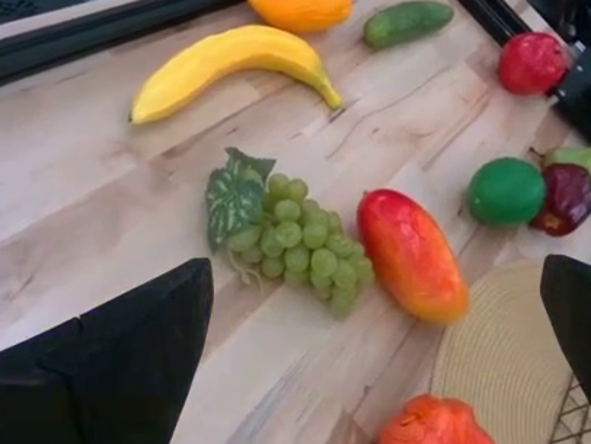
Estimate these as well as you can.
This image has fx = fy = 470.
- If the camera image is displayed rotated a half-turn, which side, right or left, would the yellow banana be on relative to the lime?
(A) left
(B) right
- B
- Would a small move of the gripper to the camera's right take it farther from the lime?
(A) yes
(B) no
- B
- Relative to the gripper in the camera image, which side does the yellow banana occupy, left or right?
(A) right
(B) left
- B
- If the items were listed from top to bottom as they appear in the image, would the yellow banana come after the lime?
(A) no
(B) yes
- A
